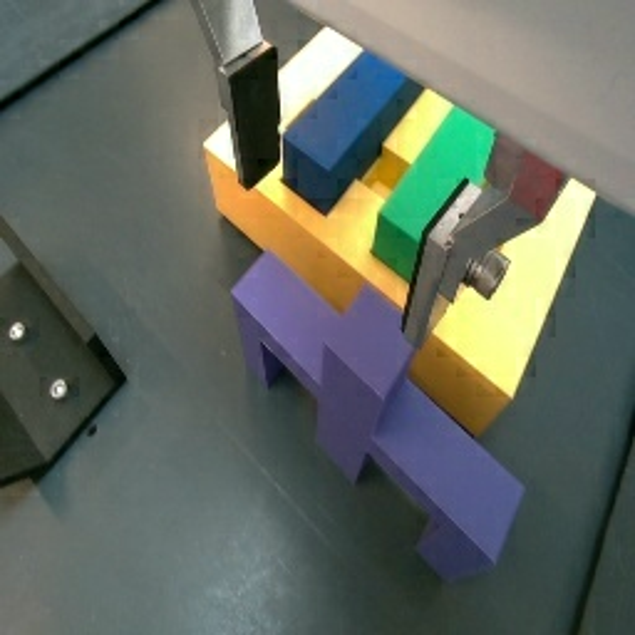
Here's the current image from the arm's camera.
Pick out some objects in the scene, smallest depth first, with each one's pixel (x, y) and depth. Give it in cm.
1. purple plastic block: [355, 363]; 15.6 cm
2. yellow block: [475, 360]; 20.7 cm
3. green block: [462, 145]; 23.1 cm
4. blue block: [341, 135]; 23.5 cm
5. black metal bracket: [55, 370]; 25.6 cm
6. yellow block: [430, 110]; 28.5 cm
7. yellow block: [328, 55]; 31.2 cm

